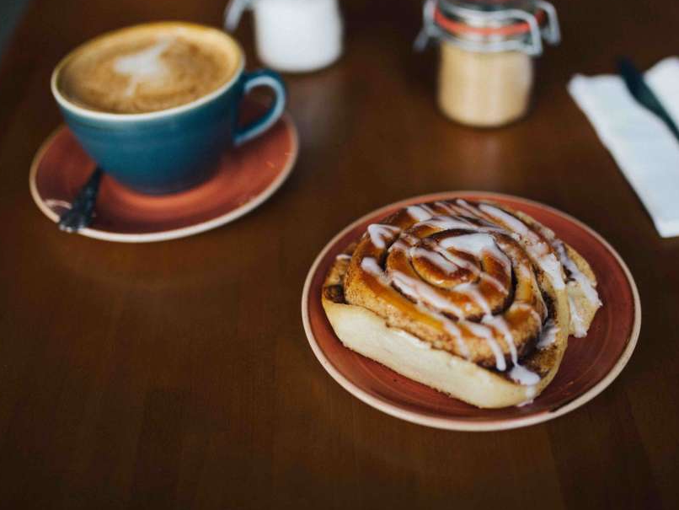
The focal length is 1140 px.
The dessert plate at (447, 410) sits 54 cm from the camera.
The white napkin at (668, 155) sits 71 cm from the camera.
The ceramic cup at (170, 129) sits 63 cm from the camera.
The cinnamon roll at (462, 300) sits 54 cm from the camera.
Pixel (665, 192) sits 68 cm from the camera.
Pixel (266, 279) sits 64 cm from the camera.
